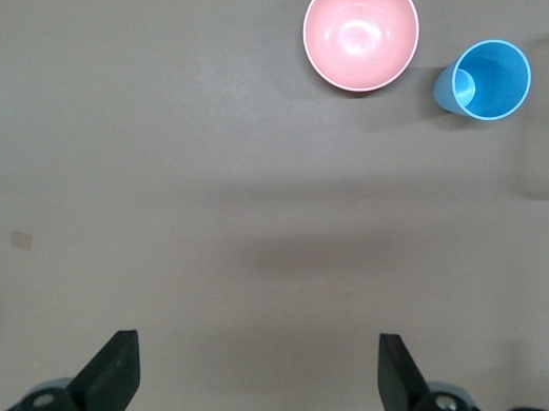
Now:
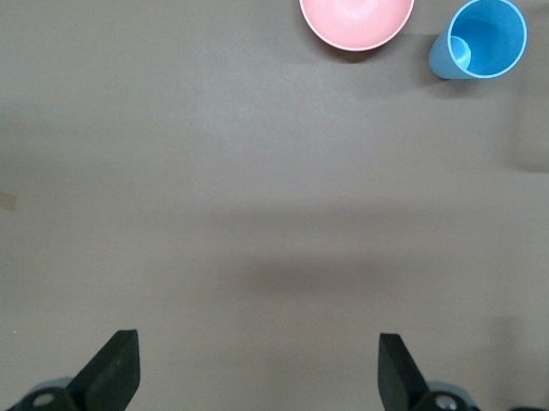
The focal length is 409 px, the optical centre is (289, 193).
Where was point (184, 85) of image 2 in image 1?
[192, 125]
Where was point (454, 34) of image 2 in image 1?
[460, 68]
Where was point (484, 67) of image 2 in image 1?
[488, 107]
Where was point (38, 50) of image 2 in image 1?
[47, 94]
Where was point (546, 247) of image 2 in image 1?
out of view
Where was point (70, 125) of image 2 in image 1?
[81, 166]
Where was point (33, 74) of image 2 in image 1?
[43, 117]
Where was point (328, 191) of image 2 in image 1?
[336, 224]
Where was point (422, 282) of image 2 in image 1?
[430, 309]
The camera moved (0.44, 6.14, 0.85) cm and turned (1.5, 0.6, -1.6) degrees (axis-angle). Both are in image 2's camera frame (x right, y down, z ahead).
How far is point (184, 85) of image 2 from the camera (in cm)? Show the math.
In image 1: (192, 125)
Lens distortion: small
With the camera's turn undone = (192, 125) rotated by (-1.5, -0.6, 1.6) degrees = (190, 133)
Shift in y = 133 − 85 = 48 px
Pixels from centre = 133 − 193 = -60 px
Depth = (focal length × move down − pixels from centre × move ahead) ÷ shift = (409 × 6.14 − (-60) × 0.85) ÷ 48 = (2511.26 − (-51)) ÷ 48 = 2562.26 ÷ 48 = 53.4 cm
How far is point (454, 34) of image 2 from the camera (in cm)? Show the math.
In image 1: (460, 68)
Lens distortion: small
With the camera's turn undone = (460, 68) rotated by (-1.5, -0.6, 1.6) degrees = (457, 85)
Shift in y = 85 − 34 = 51 px
Pixels from centre = 85 − 193 = -108 px
Depth = (focal length × move down − pixels from centre × move ahead) ÷ shift = (409 × 6.14 − (-108) × 0.85) ÷ 51 = (2511.26 − (-91.8)) ÷ 51 = 2603.06 ÷ 51 = 51.0 cm
